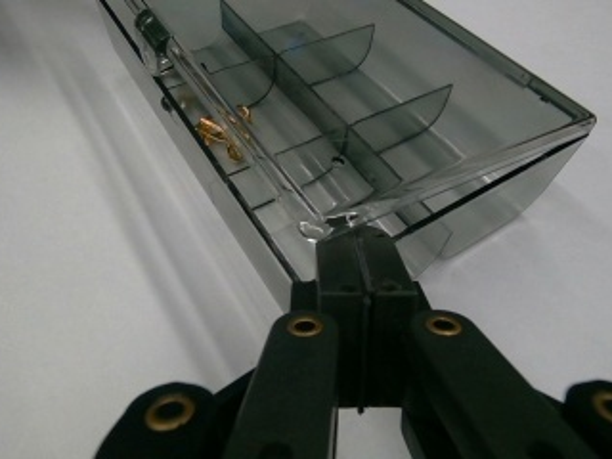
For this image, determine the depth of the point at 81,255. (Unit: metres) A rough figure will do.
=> 0.16
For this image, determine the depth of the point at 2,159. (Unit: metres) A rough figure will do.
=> 0.18
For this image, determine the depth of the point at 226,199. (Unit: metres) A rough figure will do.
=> 0.13
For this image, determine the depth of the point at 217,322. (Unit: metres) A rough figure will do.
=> 0.14
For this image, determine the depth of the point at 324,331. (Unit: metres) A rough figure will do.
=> 0.07
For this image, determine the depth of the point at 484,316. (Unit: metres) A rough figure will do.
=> 0.15
